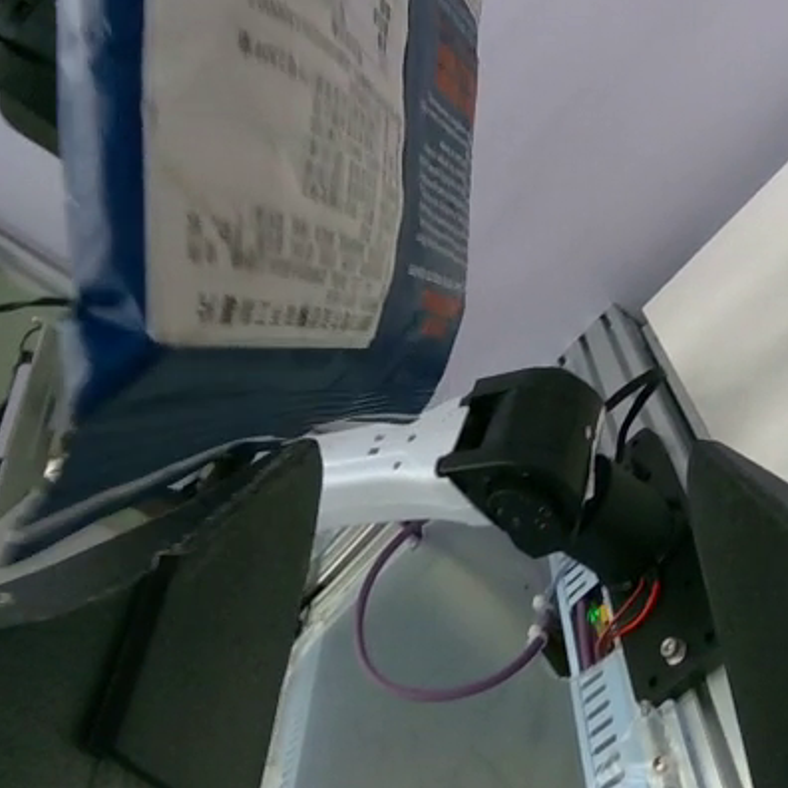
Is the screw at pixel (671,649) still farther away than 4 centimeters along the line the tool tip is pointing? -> yes
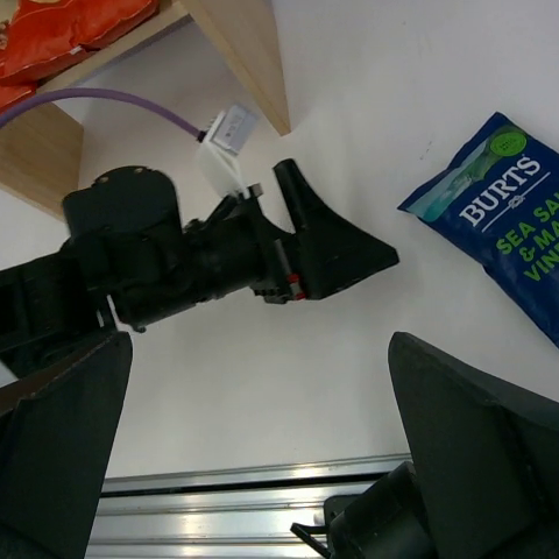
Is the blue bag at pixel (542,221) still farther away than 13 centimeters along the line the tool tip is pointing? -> yes
